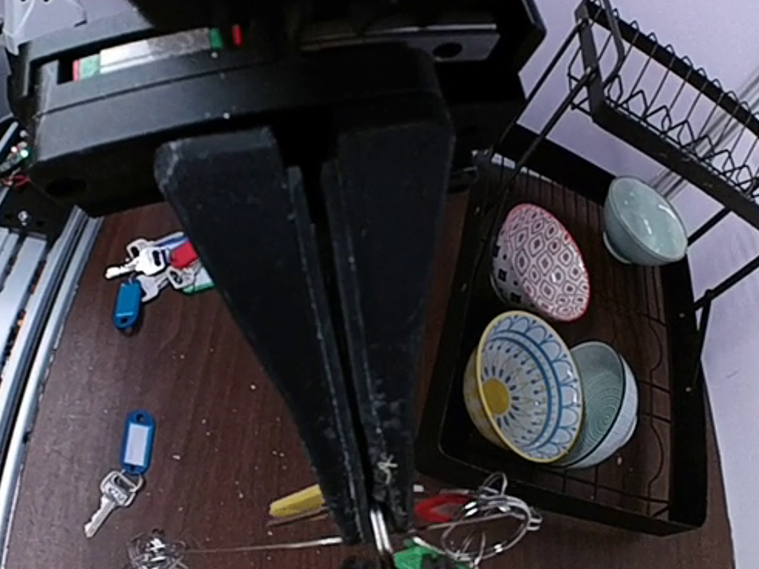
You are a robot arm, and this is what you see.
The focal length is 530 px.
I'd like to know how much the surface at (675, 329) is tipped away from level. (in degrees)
88 deg
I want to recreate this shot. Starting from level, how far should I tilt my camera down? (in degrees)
54 deg
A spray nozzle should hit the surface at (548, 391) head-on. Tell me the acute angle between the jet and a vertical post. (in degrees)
47 deg
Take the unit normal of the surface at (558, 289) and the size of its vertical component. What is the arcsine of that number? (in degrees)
79 deg
